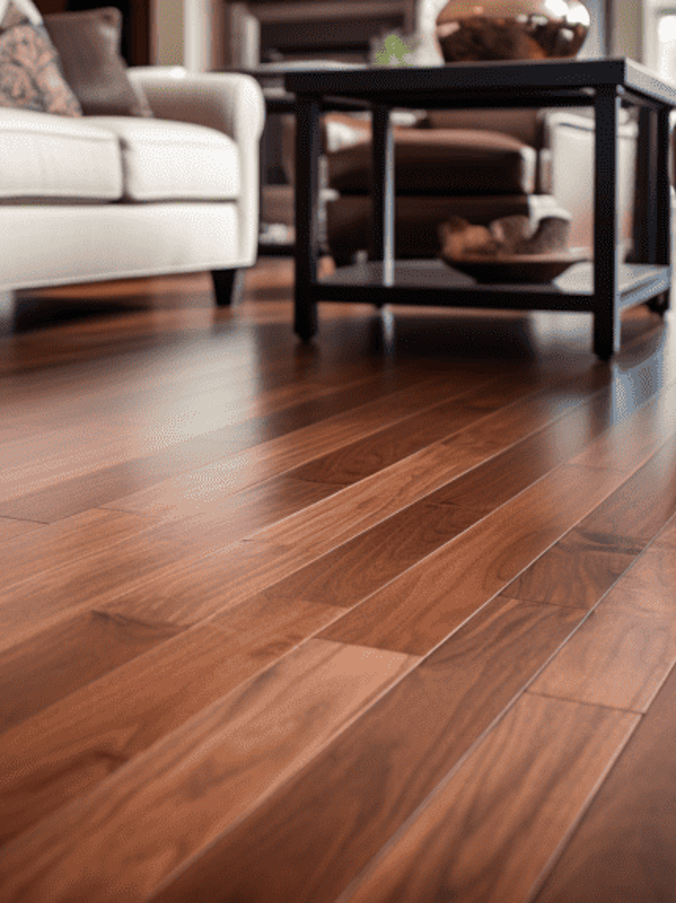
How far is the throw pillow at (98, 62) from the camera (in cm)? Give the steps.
Endpoints: (45, 15), (151, 116)
Actual size ≈ 38.7 cm
Apparent size = sqrt((151 - 45)^2 + (116 - 15)^2) = 146 px
Focal length ≈ 1370 px
Distance from the camera = focal length * actual size / apparent size = 1370 * 38.7 / 146 = 363.1 cm
